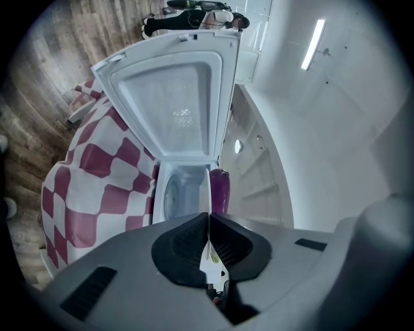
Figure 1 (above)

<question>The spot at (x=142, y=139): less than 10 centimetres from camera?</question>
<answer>no</answer>
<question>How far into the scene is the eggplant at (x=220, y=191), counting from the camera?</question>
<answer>14.3 centimetres</answer>
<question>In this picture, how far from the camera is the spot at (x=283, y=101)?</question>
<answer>235.2 centimetres</answer>
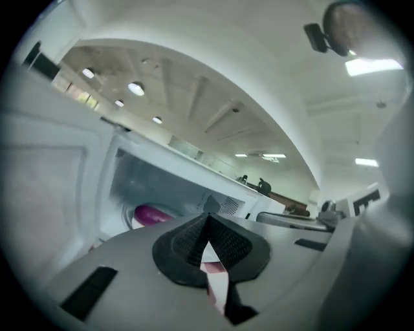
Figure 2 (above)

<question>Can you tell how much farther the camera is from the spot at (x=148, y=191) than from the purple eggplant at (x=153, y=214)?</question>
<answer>14.2 centimetres</answer>
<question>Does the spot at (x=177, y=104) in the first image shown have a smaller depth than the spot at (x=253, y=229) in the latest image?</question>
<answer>no</answer>
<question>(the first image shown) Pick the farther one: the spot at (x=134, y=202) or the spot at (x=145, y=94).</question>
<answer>the spot at (x=134, y=202)</answer>
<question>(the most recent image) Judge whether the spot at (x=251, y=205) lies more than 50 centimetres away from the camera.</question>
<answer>no</answer>
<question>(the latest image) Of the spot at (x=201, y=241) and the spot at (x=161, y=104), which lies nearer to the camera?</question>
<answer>the spot at (x=201, y=241)</answer>
